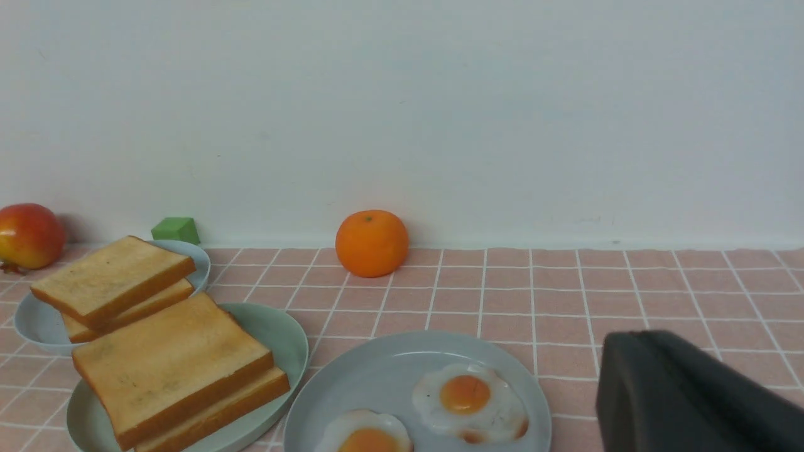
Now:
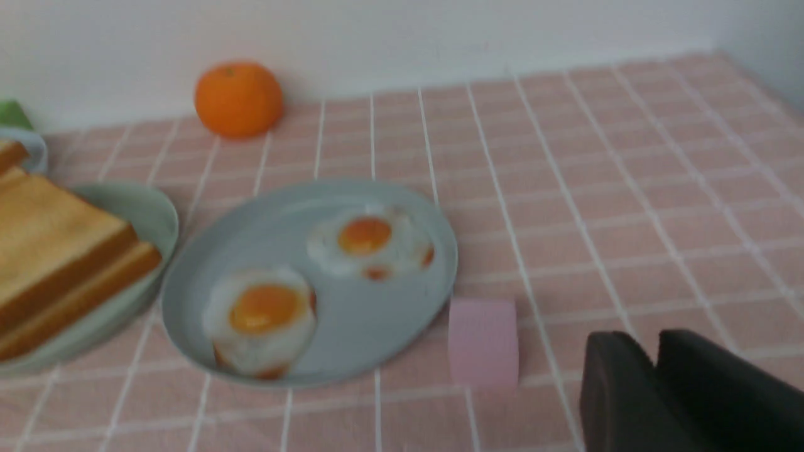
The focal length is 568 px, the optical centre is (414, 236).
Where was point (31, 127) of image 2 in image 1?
[199, 241]
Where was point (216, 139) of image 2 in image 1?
[347, 274]
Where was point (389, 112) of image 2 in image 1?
[501, 269]
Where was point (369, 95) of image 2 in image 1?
[484, 249]
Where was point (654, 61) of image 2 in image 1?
[768, 253]
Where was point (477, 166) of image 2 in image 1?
[578, 339]
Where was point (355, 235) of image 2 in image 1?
[457, 393]
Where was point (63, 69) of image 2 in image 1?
[235, 200]
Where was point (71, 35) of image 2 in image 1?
[248, 175]
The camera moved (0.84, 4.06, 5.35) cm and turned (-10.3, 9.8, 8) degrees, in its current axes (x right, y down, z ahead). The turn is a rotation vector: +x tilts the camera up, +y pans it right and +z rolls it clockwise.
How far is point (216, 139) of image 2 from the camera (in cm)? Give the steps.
Match in image 1: (347, 274)
Lens distortion: small
Corrected for the turn = (347, 274) rotated by (10.3, -9.8, -8) degrees = (244, 188)
Shift in y = 188 - 139 = 49 px
Pixels from centre = 188 - 236 = -48 px
Depth = (focal length · move down - pixels from centre · move ahead) / shift = (568 · 4.06 - (-48) · 5.35) / 49 = (2306.08 - (-256.8)) / 49 = 2562.88 / 49 = 52.3 cm
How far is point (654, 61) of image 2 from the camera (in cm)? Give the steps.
Match in image 1: (768, 253)
Lens distortion: small
Corrected for the turn = (768, 253) rotated by (10.3, -9.8, -8) degrees = (642, 113)
Shift in y = 113 - 61 = 52 px
Pixels from centre = 113 - 236 = -123 px
Depth = (focal length · move down - pixels from centre · move ahead) / shift = (568 · 4.06 - (-123) · 5.35) / 52 = (2306.08 - (-658.05)) / 52 = 2964.13 / 52 = 57.0 cm
